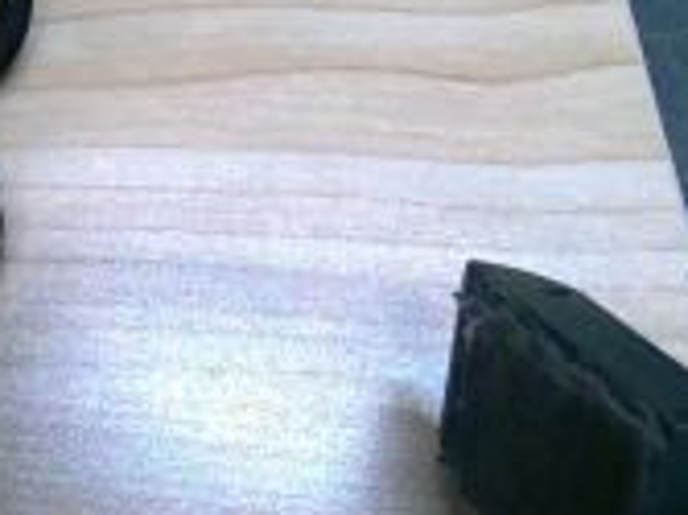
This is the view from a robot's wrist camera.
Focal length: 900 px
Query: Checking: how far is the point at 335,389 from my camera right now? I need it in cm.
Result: 11.5
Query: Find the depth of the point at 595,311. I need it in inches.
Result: 3.6
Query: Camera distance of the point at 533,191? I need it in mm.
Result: 137
